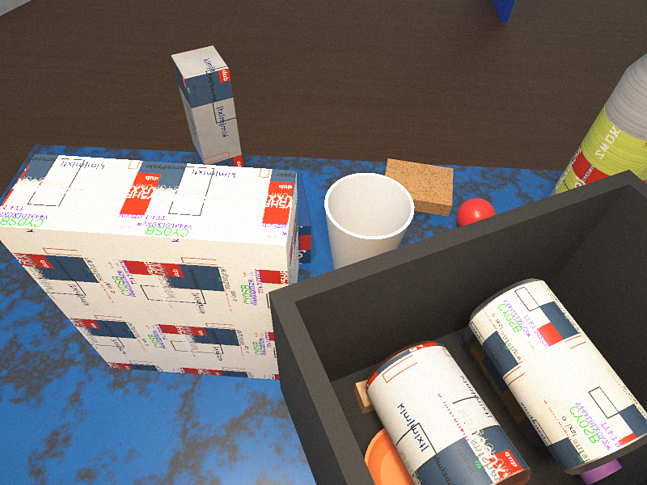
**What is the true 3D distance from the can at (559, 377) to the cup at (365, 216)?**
Roughly 0.244 m.

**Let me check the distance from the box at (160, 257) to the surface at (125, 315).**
Roughly 0.092 m in a straight line.

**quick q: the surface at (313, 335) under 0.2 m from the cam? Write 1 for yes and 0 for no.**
0

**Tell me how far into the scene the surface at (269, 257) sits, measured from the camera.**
Somewhere near 0.266 m.

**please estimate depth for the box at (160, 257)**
Around 0.273 m.

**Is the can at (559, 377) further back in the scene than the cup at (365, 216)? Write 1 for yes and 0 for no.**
0

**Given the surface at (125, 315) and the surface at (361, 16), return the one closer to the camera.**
It's the surface at (125, 315).

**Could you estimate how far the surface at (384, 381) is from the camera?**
0.337 m or so.

